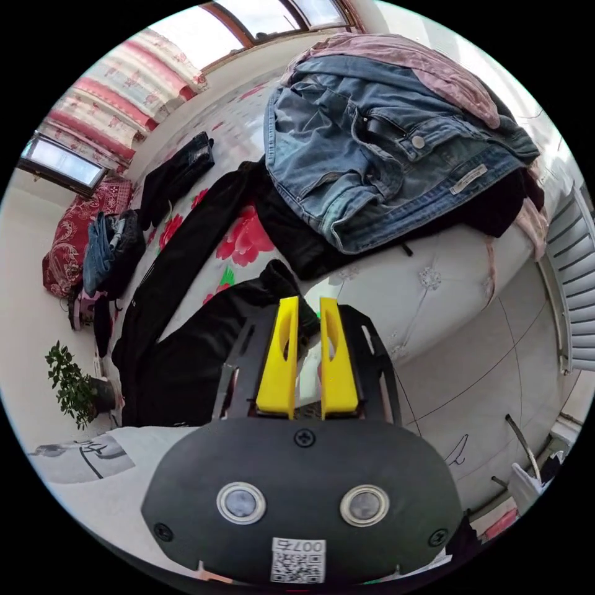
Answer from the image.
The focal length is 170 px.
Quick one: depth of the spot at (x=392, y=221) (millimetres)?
approximately 214 millimetres
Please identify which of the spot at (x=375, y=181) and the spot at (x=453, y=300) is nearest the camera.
the spot at (x=453, y=300)
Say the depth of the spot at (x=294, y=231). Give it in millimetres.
approximately 279 millimetres
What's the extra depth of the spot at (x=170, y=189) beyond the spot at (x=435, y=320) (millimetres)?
approximately 259 millimetres
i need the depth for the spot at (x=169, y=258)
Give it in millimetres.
approximately 426 millimetres
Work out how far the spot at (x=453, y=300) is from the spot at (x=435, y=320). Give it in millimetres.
approximately 44 millimetres
